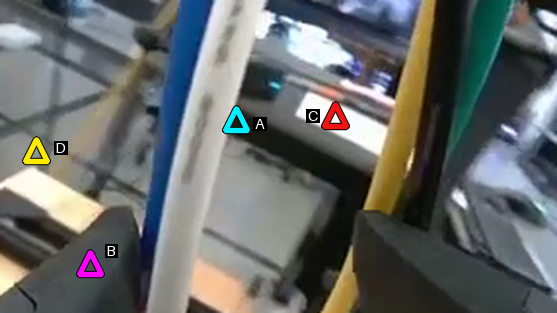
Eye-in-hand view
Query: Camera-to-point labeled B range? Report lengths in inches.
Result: Approximately 3.1 inches.
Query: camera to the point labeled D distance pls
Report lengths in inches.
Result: Looks like 100.5 inches.
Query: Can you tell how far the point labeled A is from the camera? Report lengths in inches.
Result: The depth is 35.7 inches.
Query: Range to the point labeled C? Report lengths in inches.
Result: It's roughly 41.3 inches from the lens.
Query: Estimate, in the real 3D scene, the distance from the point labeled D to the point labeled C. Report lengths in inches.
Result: 73.7 inches or so.
